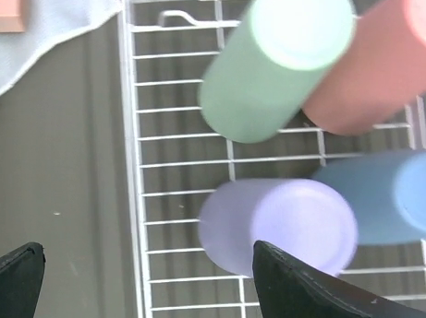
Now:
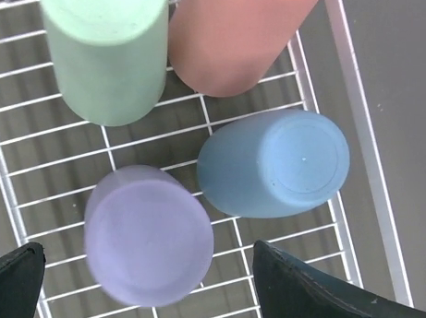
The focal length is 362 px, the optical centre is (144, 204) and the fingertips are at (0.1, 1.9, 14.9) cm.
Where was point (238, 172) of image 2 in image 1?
[367, 197]
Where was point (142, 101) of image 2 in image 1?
[274, 125]
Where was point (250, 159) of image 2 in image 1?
[381, 187]
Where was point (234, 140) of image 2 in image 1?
[359, 170]
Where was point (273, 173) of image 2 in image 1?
[406, 200]
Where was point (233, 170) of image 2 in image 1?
[360, 195]
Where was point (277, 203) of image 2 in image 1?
[406, 227]
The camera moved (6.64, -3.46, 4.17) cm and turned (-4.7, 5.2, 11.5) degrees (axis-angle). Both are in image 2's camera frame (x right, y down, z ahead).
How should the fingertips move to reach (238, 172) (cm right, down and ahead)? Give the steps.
Match in image 1: (367, 197)
Lens distortion: small
With the camera's turn undone = (367, 197) rotated by (4.7, -5.2, -11.5) degrees = (318, 129)
Parallax in x = 318 − 238 = 80 px
Pixels from centre = 318 − 144 = 174 px
Depth = (focal length × move right − pixels from centre × move ahead) / parallax = (362 × 6.64 − 174 × 4.17) / 80 = (2403.68 − 725.58) / 80 = 1678.1 / 80 = 21.0 cm
Right of the camera = (x − centre x) × depth / focal length = (238 − 144) × 21.0 / 362 = 5.5 cm
Down from the camera = (y − centre y) × depth / focal length = (172 − 204) × 21.0 / 362 = -1.9 cm
Offset = (right, down, depth) − fingertips = (5.5, -1.9, 21.0) − (0.1, 1.9, 14.9) = (5.4, -3.8, 6.1) cm
Between the fingers? no
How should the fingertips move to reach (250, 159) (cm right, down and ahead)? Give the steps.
Match in image 1: (381, 187)
Lens distortion: small
With the camera's turn undone = (381, 187) rotated by (4.7, -5.2, -11.5) degrees = (329, 117)
Parallax in x = 329 − 250 = 79 px
Pixels from centre = 329 − 144 = 185 px
Depth = (focal length × move right − pixels from centre × move ahead) / parallax = (362 × 6.64 − 185 × 4.17) / 79 = (2403.68 − 771.45) / 79 = 1632.23 / 79 = 20.7 cm
Right of the camera = (x − centre x) × depth / focal length = (250 − 144) × 20.7 / 362 = 6.1 cm
Down from the camera = (y − centre y) × depth / focal length = (159 − 204) × 20.7 / 362 = -2.6 cm
Offset = (right, down, depth) − fingertips = (6.1, -2.6, 20.7) − (0.1, 1.9, 14.9) = (6.0, -4.5, 5.8) cm
Between the fingers? no
